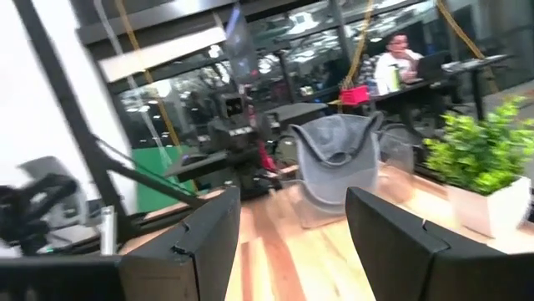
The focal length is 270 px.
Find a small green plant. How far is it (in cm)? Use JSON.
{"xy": [477, 159], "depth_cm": 32.6}
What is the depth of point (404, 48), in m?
2.876
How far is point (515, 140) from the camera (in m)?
0.312
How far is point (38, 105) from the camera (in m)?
2.657
